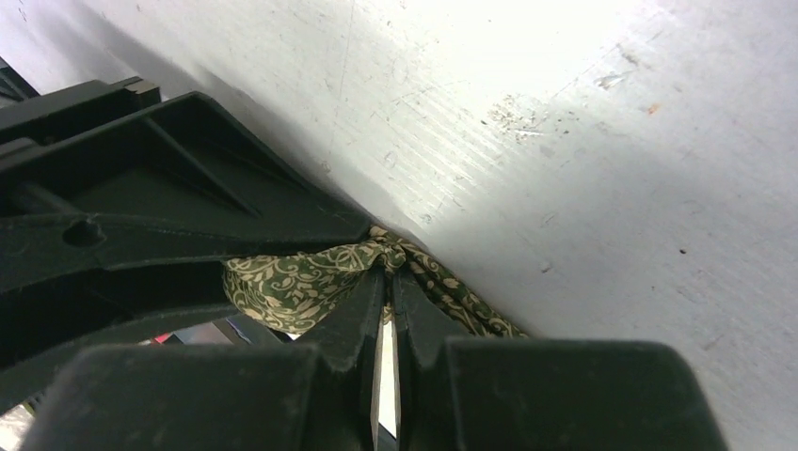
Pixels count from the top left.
gap between jaw tips and the fabric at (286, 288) (millimeters)? Digits only.
Answer:
37
